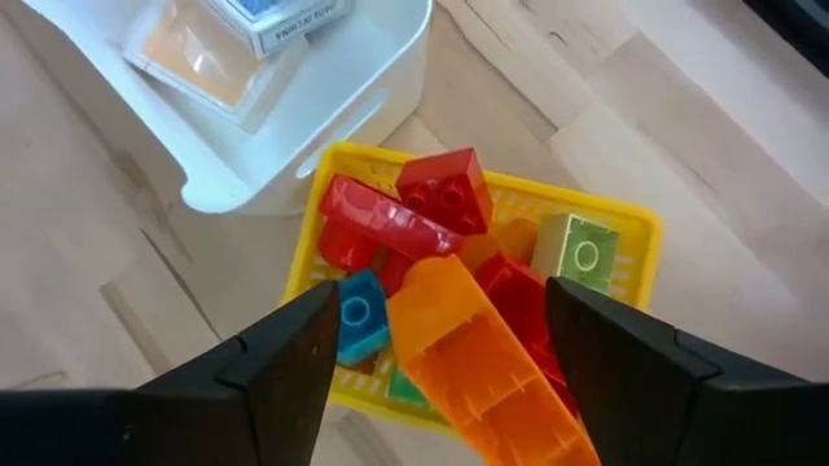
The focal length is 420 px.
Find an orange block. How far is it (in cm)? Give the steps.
Pixel: (464, 361)
Endpoints: (440, 411), (525, 351)
Size in the image = √((525 − 440)² + (411 − 351)²) = 104 px
Real size ≈ 3.1 cm
Distance from the camera = focal length × real size / size in the image = 420 × 3.1 / 104 = 12.5 cm
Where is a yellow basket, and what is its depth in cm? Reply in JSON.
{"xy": [527, 199], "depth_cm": 18.8}
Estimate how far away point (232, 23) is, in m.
0.223
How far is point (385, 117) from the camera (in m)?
0.219
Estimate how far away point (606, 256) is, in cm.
18.8
